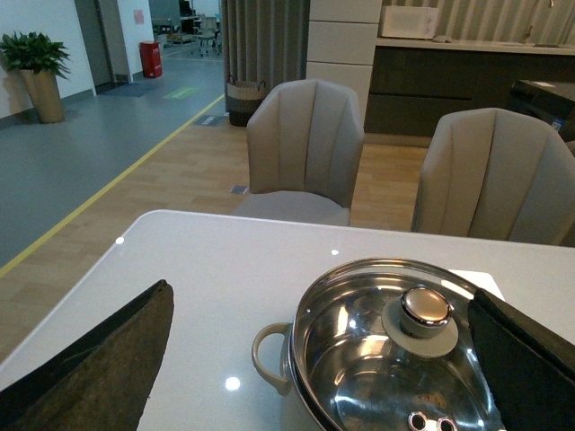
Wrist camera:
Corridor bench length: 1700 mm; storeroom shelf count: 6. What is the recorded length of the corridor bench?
The recorded length of the corridor bench is 1700 mm.
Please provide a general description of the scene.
A pot with a shiny metal lid rests on a white table, with dark gripper fingers visible at both sides of the view. Two upholstered chairs stand behind the table on a wood-look floor. Farther back there are cabinets, a potted plant and a grey-floored area bordered by a yellow line.
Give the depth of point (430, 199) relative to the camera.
45.0 in from the camera.
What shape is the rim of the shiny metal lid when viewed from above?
The rim of the lid is round.
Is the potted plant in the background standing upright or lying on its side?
The potted plant is standing upright.
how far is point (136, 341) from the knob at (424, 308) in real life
~11.7 in
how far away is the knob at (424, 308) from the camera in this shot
It's about 12.8 in away.
